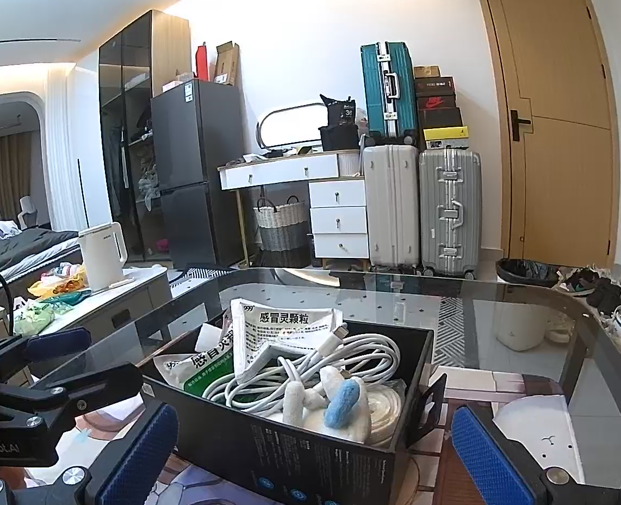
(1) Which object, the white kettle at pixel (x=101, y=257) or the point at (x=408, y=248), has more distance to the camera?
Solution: the point at (x=408, y=248)
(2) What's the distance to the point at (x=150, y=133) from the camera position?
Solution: about 2.38 m
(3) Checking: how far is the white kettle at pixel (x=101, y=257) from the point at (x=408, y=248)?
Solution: about 1.55 m
